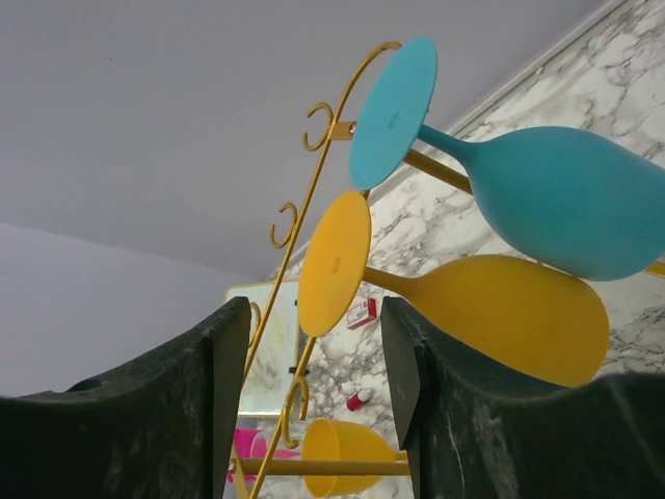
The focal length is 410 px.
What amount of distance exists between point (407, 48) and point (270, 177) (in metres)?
0.63

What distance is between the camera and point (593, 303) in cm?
24.0

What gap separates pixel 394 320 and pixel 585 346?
0.569ft

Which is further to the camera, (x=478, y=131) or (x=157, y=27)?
(x=478, y=131)

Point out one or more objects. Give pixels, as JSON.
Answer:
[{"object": "teal glass", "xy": [561, 198]}]

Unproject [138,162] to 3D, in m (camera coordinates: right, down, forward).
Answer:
(-0.363, -0.164, 0.754)

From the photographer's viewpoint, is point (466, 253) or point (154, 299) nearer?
point (466, 253)

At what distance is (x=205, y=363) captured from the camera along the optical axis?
91 millimetres

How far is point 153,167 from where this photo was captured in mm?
767

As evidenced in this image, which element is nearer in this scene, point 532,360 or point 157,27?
point 532,360

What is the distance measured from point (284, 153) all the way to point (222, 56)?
0.21 meters

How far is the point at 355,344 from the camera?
0.74 meters

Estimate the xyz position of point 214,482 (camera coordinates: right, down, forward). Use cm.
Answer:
(-2.9, 5.5, 9.7)

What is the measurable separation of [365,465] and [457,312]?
0.542 ft

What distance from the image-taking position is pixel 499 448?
0.06 metres

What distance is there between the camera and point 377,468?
31.6 centimetres

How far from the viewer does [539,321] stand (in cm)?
22.2

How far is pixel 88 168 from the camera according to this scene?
2.503 ft
